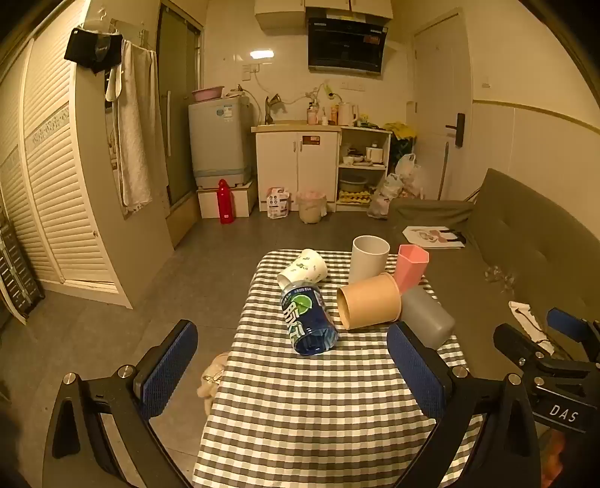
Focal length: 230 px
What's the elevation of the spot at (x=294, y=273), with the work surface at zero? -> 5.4 centimetres.
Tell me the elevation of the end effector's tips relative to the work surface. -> 20.6 centimetres.
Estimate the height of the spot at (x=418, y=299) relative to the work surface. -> 6.5 centimetres.
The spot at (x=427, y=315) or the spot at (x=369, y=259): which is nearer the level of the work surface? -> The spot at (x=427, y=315).
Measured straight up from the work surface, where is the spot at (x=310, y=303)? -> 6.5 centimetres.
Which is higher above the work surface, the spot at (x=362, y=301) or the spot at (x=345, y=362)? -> The spot at (x=362, y=301).
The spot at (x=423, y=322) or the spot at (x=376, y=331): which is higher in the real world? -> The spot at (x=423, y=322).
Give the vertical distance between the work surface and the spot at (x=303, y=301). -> 6.4 centimetres.
